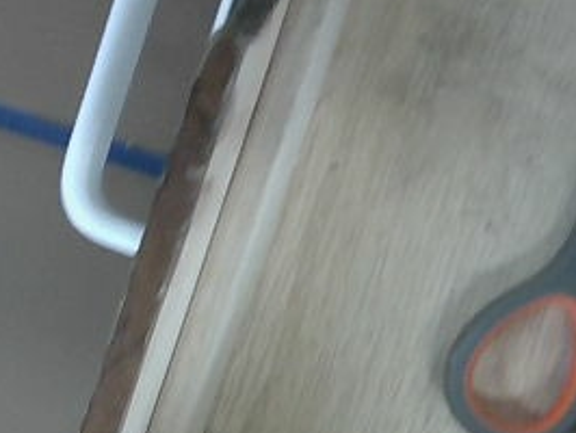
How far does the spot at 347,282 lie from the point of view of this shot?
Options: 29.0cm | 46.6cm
29.0cm

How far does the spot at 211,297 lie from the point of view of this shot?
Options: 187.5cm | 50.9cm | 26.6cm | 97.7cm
26.6cm

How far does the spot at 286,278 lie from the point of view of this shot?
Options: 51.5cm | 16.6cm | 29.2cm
29.2cm

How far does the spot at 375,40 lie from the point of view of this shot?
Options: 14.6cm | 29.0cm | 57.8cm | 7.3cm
29.0cm

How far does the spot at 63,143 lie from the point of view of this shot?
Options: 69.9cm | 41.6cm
41.6cm

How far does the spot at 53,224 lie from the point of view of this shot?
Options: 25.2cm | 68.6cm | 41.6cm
41.6cm

